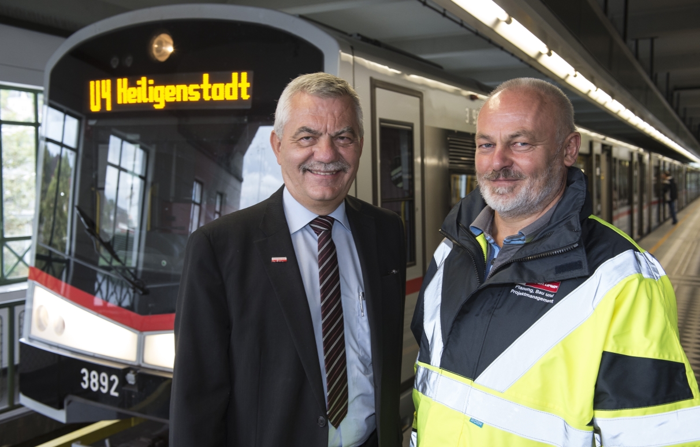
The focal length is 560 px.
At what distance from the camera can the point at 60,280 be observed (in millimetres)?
3182

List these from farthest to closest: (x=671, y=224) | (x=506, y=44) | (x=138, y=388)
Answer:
1. (x=671, y=224)
2. (x=506, y=44)
3. (x=138, y=388)

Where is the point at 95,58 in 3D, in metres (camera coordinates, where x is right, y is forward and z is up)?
(-1.42, 3.12, 0.92)

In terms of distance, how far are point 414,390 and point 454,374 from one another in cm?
22

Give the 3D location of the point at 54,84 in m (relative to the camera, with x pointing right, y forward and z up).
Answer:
(-1.73, 3.27, 0.82)

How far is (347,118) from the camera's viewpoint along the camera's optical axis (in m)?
1.87

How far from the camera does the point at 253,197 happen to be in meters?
2.82

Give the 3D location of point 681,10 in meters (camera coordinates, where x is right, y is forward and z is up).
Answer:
(3.68, 6.18, 2.36)

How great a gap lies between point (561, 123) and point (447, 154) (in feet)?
7.55

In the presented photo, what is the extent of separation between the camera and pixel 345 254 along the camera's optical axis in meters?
1.99

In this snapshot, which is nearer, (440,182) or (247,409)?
(247,409)

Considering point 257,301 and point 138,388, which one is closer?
point 257,301

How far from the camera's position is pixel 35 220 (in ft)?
11.1

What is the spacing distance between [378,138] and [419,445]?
5.93 ft

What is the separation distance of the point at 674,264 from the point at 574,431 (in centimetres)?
1144

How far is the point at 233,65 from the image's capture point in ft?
9.27

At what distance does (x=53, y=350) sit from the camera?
10.3 feet

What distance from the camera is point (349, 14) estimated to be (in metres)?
6.83

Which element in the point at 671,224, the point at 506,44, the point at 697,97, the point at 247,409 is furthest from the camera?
the point at 671,224

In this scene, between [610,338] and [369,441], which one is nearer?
[610,338]

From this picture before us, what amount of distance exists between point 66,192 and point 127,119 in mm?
606

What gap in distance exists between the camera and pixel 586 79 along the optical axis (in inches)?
204

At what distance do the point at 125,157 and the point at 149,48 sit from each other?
60 cm
